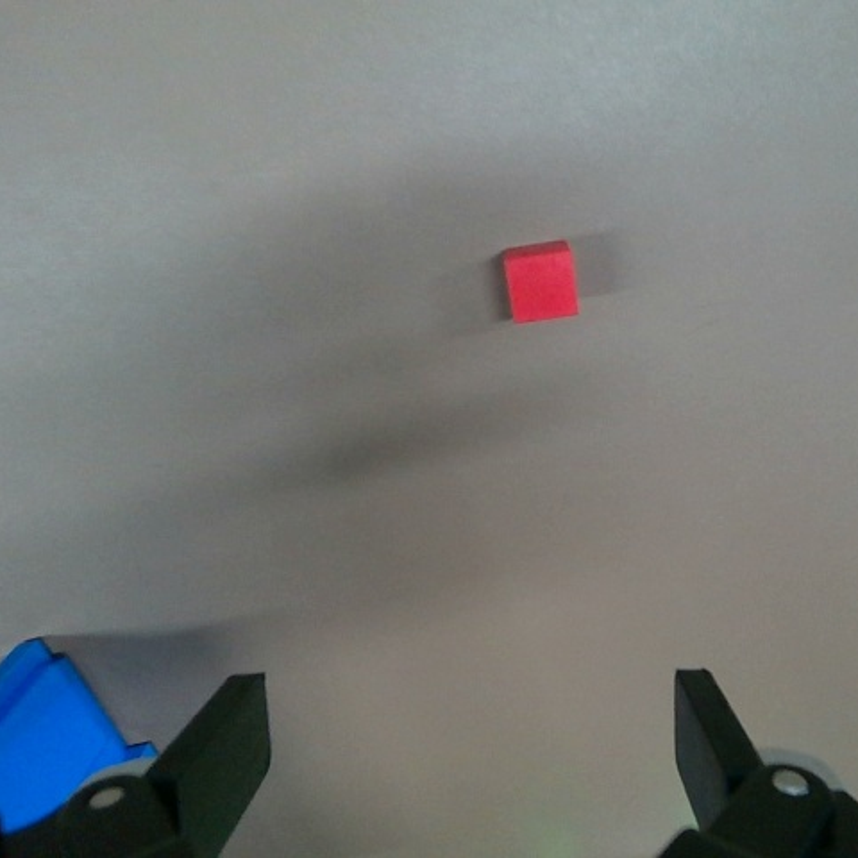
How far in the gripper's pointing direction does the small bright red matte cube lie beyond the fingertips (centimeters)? roughly 21.8 cm
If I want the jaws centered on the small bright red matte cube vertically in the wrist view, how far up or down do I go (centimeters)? up: 12.2 cm
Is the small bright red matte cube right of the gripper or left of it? right
